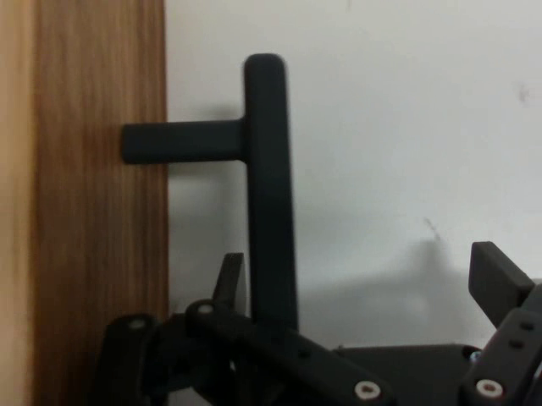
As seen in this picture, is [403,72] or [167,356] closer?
[167,356]

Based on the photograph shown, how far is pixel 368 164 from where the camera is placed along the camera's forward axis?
217 millimetres

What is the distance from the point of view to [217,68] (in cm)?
23.1

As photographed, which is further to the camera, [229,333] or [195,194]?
[195,194]

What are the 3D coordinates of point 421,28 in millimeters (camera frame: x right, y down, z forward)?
(64, -75, 222)

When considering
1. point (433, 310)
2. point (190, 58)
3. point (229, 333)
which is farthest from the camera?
point (190, 58)

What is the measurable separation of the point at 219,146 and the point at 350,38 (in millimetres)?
92

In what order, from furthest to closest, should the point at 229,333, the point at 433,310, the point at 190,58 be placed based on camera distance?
the point at 190,58 > the point at 433,310 > the point at 229,333

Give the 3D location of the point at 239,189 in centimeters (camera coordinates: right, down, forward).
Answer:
(-1.4, -0.5, 22.3)

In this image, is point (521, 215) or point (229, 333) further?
point (521, 215)

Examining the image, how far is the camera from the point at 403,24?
22.3cm

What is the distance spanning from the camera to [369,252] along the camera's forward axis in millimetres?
212

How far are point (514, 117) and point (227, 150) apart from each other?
0.405ft

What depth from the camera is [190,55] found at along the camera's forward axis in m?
0.233

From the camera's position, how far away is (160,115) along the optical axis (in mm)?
221

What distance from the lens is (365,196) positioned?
0.215 metres

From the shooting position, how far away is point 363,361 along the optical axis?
113 millimetres

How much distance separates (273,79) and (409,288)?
0.101m

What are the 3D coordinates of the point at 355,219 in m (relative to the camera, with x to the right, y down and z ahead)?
(0.035, 0.007, 0.214)

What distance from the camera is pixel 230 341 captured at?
0.121 metres

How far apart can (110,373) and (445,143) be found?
162 millimetres

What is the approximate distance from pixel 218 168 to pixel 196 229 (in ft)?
0.093

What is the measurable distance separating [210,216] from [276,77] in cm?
7.7
